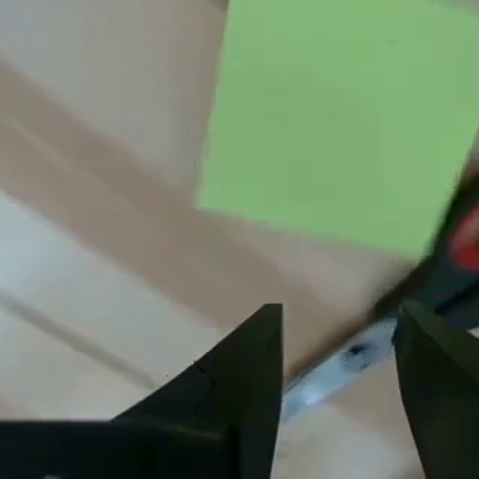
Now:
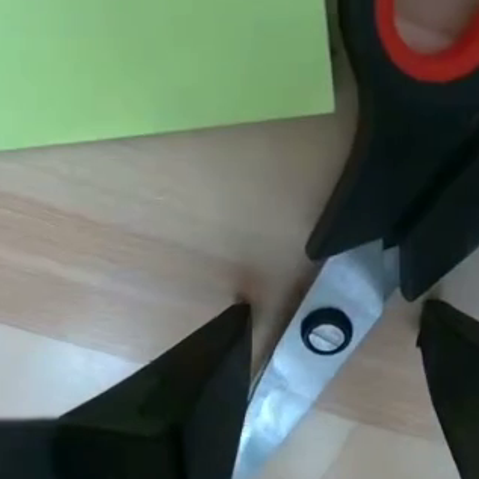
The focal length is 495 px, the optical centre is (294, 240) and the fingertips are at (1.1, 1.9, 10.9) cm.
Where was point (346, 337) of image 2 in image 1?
[364, 364]
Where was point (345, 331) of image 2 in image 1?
[364, 361]
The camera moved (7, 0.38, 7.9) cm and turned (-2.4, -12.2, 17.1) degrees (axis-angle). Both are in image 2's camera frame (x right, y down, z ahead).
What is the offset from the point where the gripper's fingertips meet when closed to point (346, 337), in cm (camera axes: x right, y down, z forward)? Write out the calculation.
Same point in image 1: (364, 364)
Lens distortion: small
With the camera's turn undone = (364, 364) rotated by (2.4, 12.2, -17.1) degrees = (507, 306)
Parallax in x = 507 − 346 = 161 px
Pixels from centre = 507 − 294 = 213 px
Depth = (focal length × move right − pixels from centre × move ahead) ÷ parallax = (495 × 7 − 213 × 7.9) ÷ 161 = (3465 − 1682.7) ÷ 161 = 1782.3 ÷ 161 = 11.1 cm
Right of the camera = (x − centre x) × depth ÷ focal length = (346 − 294) × 11.1 ÷ 495 = 1.2 cm
Down from the camera = (y − centre y) × depth ÷ focal length = (337 − 240) × 11.1 ÷ 495 = 2.2 cm
From the fingertips = (right, down, depth) − fingertips = (1.2, 2.2, 11.1) − (1.1, 1.9, 10.9) = (0.1, 0.3, 0.2) cm
Between the fingers? yes
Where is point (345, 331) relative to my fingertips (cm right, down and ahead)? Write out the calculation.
Same point in image 1: (364, 361)
Lens distortion: small
With the camera's turn undone = (364, 361) rotated by (2.4, 12.2, -17.1) degrees = (506, 303)
Parallax in x = 506 − 345 = 161 px
Pixels from centre = 506 − 294 = 212 px
Depth = (focal length × move right − pixels from centre × move ahead) ÷ parallax = (495 × 7 − 212 × 7.9) ÷ 161 = (3465 − 1674.8) ÷ 161 = 1790.2 ÷ 161 = 11.1 cm
Right of the camera = (x − centre x) × depth ÷ focal length = (345 − 294) × 11.1 ÷ 495 = 1.1 cm
Down from the camera = (y − centre y) × depth ÷ focal length = (331 − 240) × 11.1 ÷ 495 = 2.0 cm
From the fingertips = (right, down, depth) − fingertips = (1.1, 2.0, 11.1) − (1.1, 1.9, 10.9) = (0.0, 0.1, 0.2) cm
Between the fingers? yes
